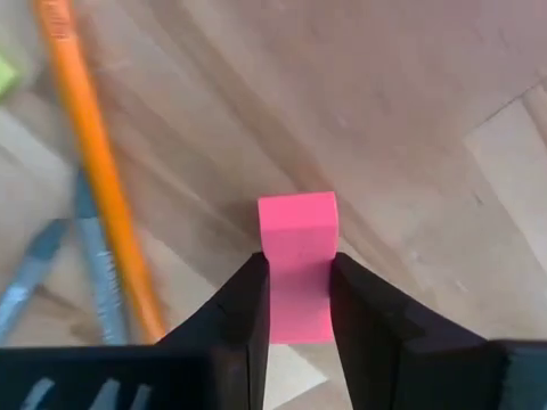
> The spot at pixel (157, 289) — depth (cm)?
12.6 cm
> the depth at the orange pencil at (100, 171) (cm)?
9.9 cm
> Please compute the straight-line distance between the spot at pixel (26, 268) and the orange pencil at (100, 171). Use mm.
49 mm
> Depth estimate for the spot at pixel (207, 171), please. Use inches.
4.2 in
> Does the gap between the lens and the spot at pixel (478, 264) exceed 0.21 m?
no
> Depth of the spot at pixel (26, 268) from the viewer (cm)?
11.8 cm
